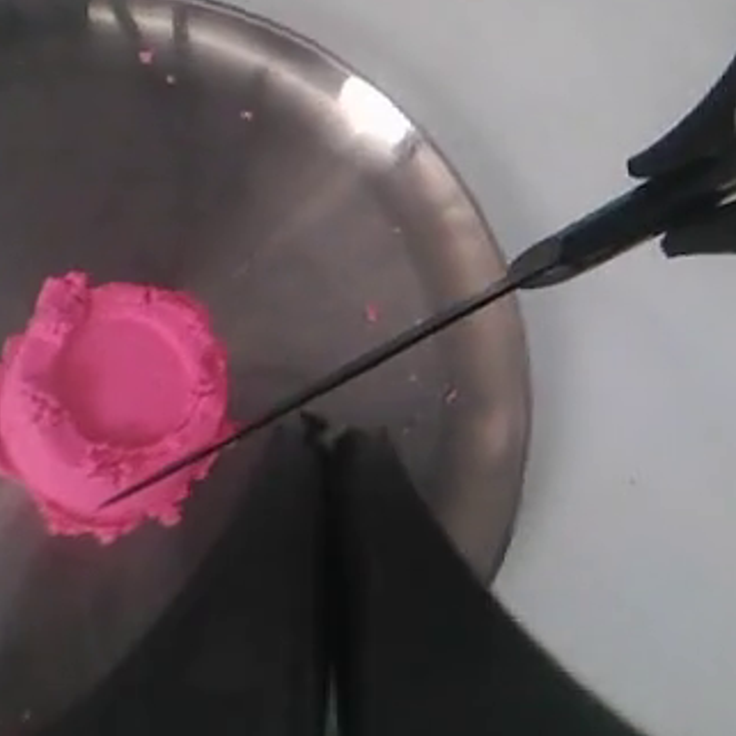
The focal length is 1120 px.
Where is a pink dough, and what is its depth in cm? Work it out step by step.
Location: (106, 390)
Opposite edges: (43, 512), (174, 291)
Size in pixels = sqrt((174 - 43)^2 + (512 - 291)^2) = 257 px
Actual size: about 7.3 cm
Depth = focal length * actual size / size in pixels = 1120 * 7.3 / 257 = 31.8 cm
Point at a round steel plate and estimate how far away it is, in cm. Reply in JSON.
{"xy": [131, 134], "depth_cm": 39.0}
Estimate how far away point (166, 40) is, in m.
0.40
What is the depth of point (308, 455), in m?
0.11
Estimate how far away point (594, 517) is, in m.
0.38
